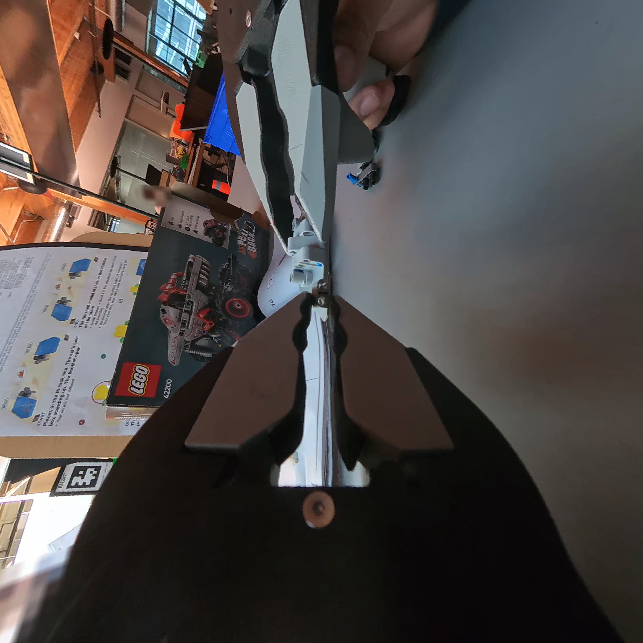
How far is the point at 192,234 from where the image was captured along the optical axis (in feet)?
1.084

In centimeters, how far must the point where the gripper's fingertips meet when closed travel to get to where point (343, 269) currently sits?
8.6

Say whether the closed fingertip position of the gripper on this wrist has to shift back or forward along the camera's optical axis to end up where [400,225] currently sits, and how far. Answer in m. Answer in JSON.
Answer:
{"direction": "forward", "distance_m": 0.035}

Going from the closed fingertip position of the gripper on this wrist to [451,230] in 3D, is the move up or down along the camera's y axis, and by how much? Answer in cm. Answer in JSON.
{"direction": "up", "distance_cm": 3.7}

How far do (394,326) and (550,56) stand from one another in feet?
0.491

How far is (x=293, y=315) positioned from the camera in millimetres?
112

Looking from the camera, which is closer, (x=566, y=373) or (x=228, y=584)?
(x=228, y=584)

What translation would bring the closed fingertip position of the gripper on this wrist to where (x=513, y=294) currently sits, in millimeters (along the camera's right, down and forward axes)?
(86, 3, -32)

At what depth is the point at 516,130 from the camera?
13.4cm

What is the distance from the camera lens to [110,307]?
405 mm

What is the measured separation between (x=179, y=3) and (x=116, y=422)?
7.501m

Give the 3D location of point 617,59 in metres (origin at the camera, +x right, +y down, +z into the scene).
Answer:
(0.117, -0.104, 0.107)

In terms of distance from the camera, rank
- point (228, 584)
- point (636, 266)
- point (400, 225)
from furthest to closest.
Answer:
point (400, 225) > point (636, 266) > point (228, 584)

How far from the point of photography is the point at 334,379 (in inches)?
8.15

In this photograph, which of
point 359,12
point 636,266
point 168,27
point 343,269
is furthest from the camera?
point 168,27

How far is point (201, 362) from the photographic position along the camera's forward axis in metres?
0.278

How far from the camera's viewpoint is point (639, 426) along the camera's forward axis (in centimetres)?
8.3

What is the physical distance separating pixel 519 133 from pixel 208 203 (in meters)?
0.419

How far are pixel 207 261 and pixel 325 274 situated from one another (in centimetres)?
23.0

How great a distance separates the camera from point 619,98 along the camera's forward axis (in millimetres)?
104

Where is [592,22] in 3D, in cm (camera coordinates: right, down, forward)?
(11.8, -13.0, 11.7)

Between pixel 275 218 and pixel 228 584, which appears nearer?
pixel 228 584

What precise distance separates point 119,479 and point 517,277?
0.154 m

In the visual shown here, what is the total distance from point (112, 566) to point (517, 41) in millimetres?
254

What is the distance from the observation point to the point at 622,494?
0.083 meters

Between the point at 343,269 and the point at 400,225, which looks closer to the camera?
the point at 400,225

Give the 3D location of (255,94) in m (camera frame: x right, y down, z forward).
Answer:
(-0.037, -0.125, 0.149)
